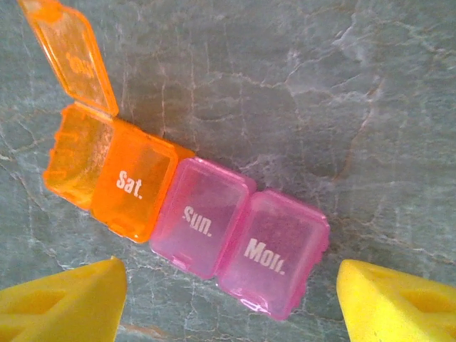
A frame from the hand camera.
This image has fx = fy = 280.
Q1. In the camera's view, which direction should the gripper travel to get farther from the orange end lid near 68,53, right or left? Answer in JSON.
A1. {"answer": "right"}

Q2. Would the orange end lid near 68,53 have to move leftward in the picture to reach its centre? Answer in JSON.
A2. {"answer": "no"}

